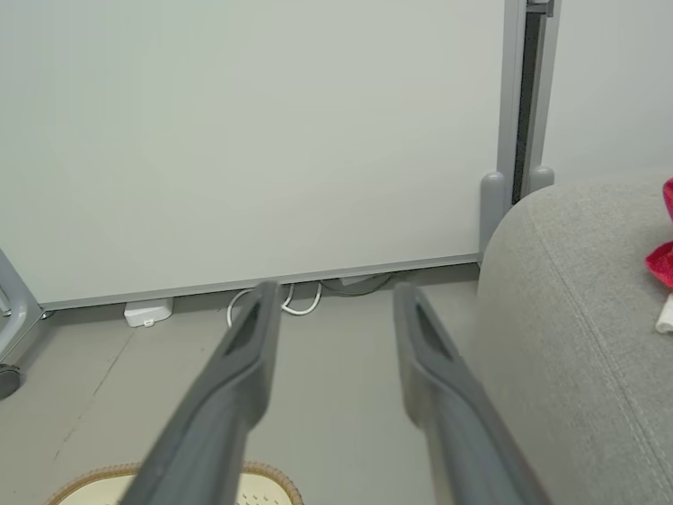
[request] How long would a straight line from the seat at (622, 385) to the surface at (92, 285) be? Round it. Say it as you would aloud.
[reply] Ninety-four centimetres.
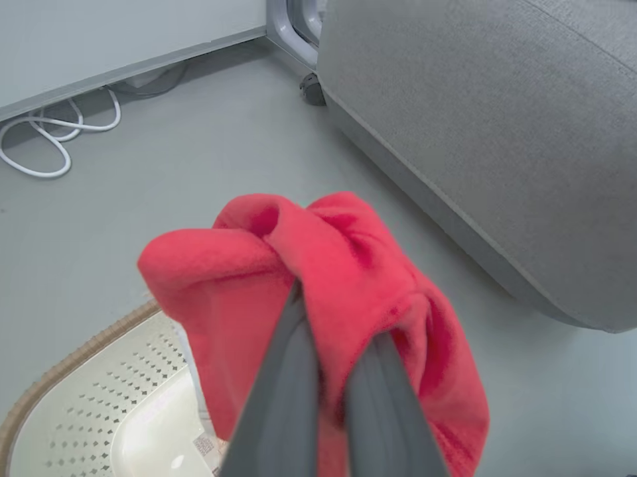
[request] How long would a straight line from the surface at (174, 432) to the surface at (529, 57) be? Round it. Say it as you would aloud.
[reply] Fifty-two centimetres.
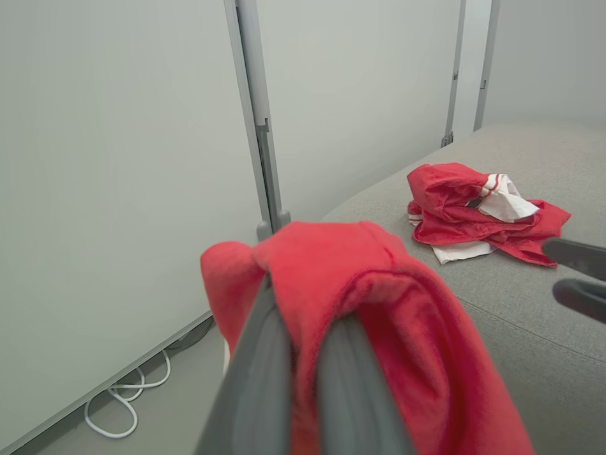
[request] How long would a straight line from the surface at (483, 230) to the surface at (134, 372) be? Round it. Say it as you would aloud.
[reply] Eighty-three centimetres.
